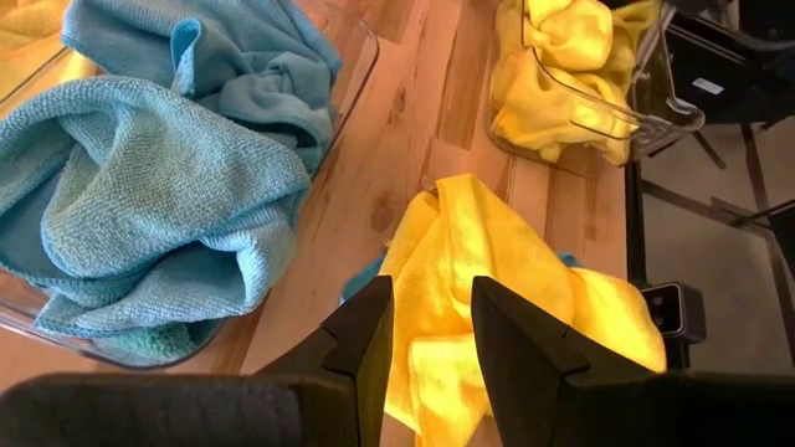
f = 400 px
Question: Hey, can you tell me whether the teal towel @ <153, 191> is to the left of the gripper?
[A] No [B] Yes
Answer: [B] Yes

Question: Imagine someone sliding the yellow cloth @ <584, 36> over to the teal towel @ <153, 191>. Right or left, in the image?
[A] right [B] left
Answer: [B] left

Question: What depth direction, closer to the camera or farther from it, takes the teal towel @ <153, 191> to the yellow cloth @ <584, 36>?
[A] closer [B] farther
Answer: [B] farther

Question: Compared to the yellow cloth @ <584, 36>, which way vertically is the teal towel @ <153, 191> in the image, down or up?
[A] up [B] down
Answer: [B] down

